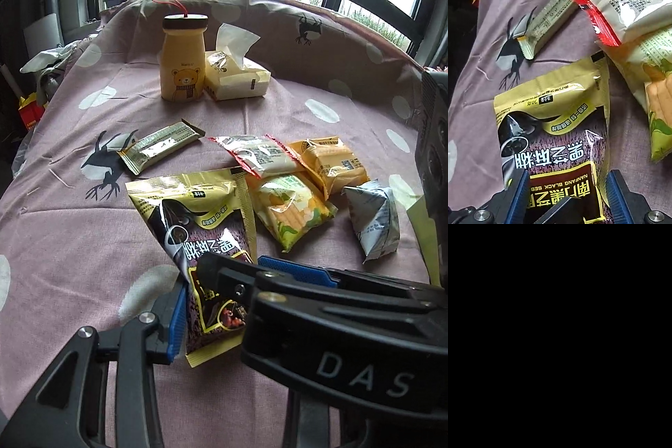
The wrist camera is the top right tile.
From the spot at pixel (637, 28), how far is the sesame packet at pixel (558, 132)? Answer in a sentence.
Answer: The distance from the spot at pixel (637, 28) to the sesame packet at pixel (558, 132) is 7.6 centimeters.
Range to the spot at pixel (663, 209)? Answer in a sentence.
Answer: The distance from the camera to the spot at pixel (663, 209) is 9.5 centimeters.
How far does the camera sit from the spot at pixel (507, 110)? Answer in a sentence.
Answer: The spot at pixel (507, 110) sits 14.6 centimeters from the camera.
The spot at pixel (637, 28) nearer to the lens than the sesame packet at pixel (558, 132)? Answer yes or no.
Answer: yes
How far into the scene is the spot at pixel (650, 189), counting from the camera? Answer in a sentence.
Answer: Along the camera's viewing axis, the spot at pixel (650, 189) is 10.4 centimeters out.
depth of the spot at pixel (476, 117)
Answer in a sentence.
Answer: The distance between the lens and the spot at pixel (476, 117) is 25.8 centimeters.
